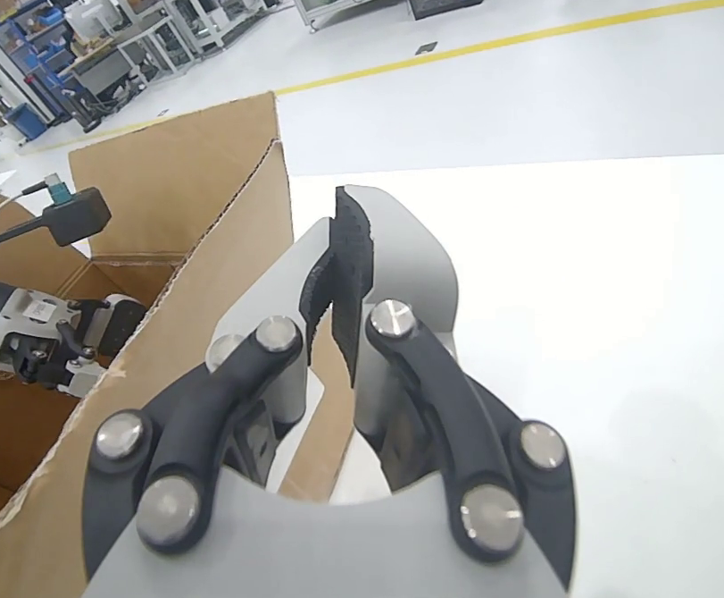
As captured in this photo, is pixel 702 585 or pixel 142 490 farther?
pixel 702 585

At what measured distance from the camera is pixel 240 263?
0.20 meters

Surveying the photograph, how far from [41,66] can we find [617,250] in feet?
19.95

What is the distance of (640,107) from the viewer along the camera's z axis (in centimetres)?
136.3

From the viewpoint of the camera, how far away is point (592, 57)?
1640 mm

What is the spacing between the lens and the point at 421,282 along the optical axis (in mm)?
99

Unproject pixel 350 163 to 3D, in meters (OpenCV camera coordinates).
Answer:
(-0.068, -0.611, 1.883)

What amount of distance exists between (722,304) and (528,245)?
16.4 centimetres

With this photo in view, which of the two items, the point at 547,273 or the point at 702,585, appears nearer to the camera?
the point at 702,585

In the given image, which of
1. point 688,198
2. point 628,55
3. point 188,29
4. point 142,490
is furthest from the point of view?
point 188,29

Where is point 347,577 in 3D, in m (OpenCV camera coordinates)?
(-0.002, 0.034, 0.059)

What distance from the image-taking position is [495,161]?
1488 millimetres

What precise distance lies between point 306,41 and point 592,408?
3.87m

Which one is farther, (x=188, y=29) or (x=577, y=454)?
(x=188, y=29)

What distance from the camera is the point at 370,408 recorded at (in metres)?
0.10

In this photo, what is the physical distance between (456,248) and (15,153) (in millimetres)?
6303

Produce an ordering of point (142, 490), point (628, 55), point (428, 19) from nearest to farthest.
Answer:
point (142, 490) < point (628, 55) < point (428, 19)

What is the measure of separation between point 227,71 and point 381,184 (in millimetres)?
4013

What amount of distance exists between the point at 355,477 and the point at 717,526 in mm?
240

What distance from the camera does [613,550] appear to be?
0.28m

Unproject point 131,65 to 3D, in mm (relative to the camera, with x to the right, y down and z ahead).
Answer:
(-2803, -2757, 4572)

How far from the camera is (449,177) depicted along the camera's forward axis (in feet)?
1.81

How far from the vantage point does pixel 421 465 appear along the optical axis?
0.274 ft
